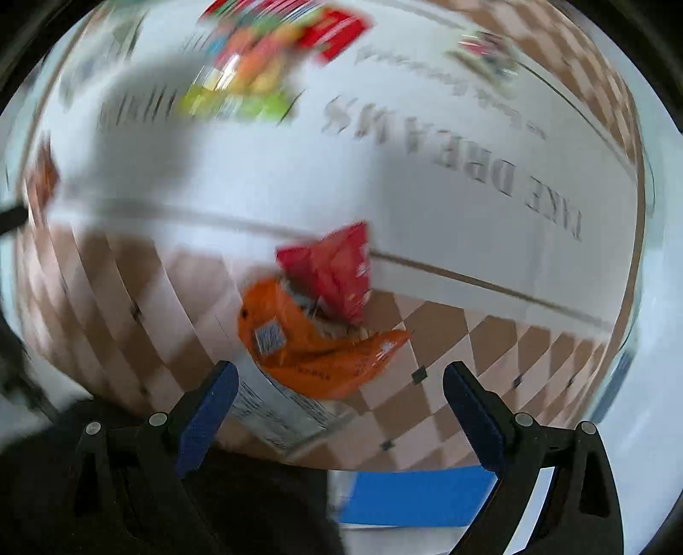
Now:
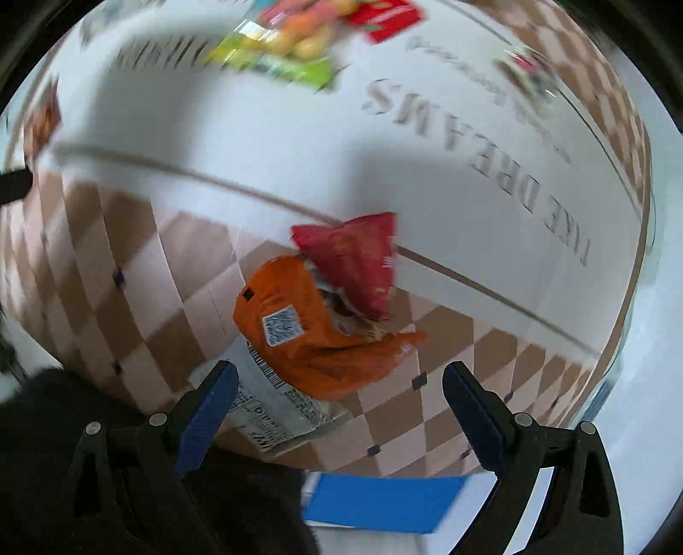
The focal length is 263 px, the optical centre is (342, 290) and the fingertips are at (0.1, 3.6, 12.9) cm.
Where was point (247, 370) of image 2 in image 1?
[255, 379]
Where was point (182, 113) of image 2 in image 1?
[167, 159]
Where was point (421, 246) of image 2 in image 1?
[398, 248]
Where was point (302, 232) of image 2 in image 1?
[284, 252]
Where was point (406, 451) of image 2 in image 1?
[419, 444]
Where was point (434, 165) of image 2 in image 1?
[400, 169]
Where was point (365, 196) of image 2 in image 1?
[337, 210]
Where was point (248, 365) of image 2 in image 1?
[255, 375]
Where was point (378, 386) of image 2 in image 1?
[377, 383]
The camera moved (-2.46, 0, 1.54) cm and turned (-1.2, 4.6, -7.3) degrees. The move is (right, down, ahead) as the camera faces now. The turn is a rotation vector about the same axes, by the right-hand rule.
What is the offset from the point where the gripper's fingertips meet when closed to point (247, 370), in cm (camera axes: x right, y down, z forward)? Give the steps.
In image 1: (255, 379)
Lens distortion: small
Without the rotation = (255, 379) rotated by (1.2, -4.6, 7.3) degrees = (221, 362)
Shift in x = 221 - 247 = -26 px
Pixels from centre = 221 - 342 = -121 px
Depth = (focal length * move right - pixels from centre * move ahead) / shift = (263 * (-2.46) - (-121) * 1.54) / (-26) = (-646.98 - (-186.34)) / (-26) = -460.64 / (-26) = 17.7 cm
Right of the camera: about -6.9 cm
Down from the camera: about 5.8 cm
Offset = (right, down, depth) - fingertips = (-6.9, 5.8, 17.7) - (0.1, 3.6, 12.9) = (-7.0, 2.2, 4.8) cm
Between the fingers? no
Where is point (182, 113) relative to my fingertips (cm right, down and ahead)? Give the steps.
In image 1: (167, 159)
Lens distortion: significant, but it mostly cancels in the depth
Without the rotation = (167, 159) rotated by (1.2, -4.6, 7.3) degrees = (153, 120)
Shift in x = 153 - 182 = -29 px
Pixels from centre = 153 - 342 = -189 px
Depth = (focal length * move right - pixels from centre * move ahead) / shift = (263 * (-2.46) - (-189) * 1.54) / (-29) = (-646.98 - (-291.06)) / (-29) = -355.92 / (-29) = 12.3 cm
Right of the camera: about -10.9 cm
Down from the camera: about -12.0 cm
Offset = (right, down, depth) - fingertips = (-10.9, -12.0, 12.3) - (0.1, 3.6, 12.9) = (-11.0, -15.6, -0.6) cm
Between the fingers? no
